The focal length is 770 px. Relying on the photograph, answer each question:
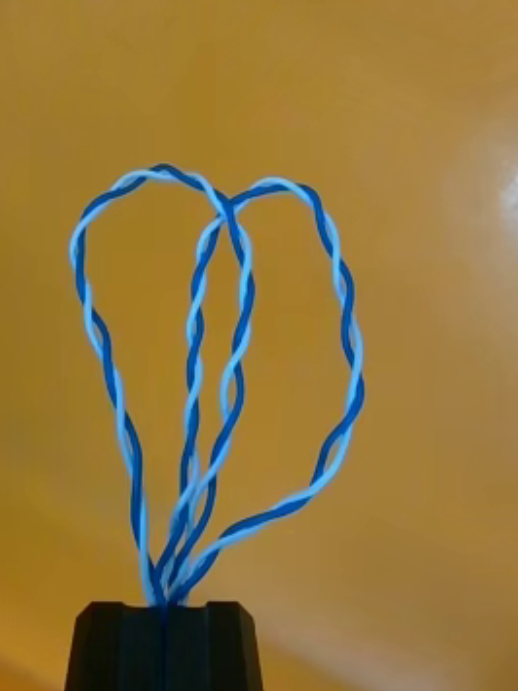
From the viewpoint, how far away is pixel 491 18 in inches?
7.03

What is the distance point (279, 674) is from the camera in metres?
0.232

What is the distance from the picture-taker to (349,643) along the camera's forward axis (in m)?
0.230

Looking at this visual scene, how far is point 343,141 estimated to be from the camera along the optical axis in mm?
185

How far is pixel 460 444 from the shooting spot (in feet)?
0.695

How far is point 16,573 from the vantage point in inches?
8.57

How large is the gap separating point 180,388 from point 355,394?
0.045m

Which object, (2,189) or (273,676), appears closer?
(2,189)

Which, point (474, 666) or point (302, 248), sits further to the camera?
point (474, 666)

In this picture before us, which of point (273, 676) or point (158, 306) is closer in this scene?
point (158, 306)

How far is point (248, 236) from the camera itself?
0.191 meters

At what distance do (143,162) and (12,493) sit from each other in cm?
9.7

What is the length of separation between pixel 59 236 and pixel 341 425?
0.288 feet

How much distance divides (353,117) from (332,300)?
0.046 metres

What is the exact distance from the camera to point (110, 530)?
0.215 meters

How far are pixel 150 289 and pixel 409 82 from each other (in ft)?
0.264

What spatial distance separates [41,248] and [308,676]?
0.142 m

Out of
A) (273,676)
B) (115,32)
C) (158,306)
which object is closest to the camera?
(115,32)

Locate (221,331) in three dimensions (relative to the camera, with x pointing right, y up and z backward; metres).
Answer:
(-0.010, 0.004, -0.199)

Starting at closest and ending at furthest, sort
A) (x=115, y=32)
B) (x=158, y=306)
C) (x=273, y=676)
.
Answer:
1. (x=115, y=32)
2. (x=158, y=306)
3. (x=273, y=676)

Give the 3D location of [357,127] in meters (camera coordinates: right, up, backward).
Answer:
(0.024, 0.053, -0.184)

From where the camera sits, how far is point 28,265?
7.50 inches

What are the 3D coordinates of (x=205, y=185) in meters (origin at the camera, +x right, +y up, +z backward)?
(-0.013, 0.039, -0.185)
